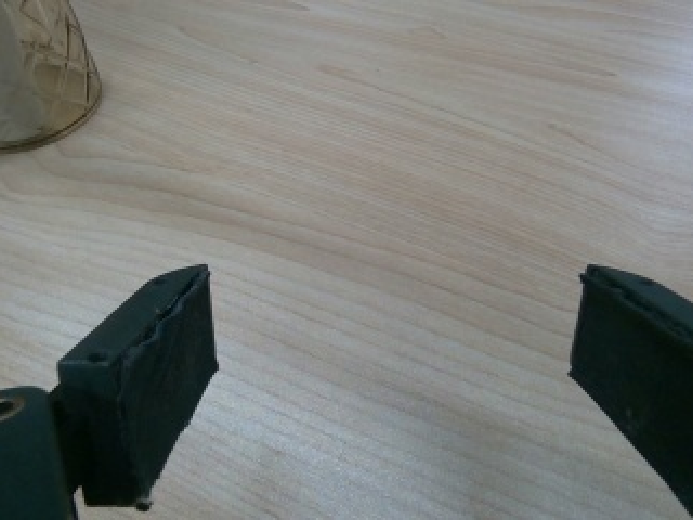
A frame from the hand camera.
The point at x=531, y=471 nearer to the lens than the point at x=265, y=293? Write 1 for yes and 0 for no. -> 1
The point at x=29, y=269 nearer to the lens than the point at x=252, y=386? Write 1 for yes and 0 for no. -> 0
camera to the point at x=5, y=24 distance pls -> approximately 177 mm
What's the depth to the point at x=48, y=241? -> approximately 174 mm
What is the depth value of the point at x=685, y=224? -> approximately 179 mm
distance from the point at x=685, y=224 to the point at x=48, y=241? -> approximately 241 mm
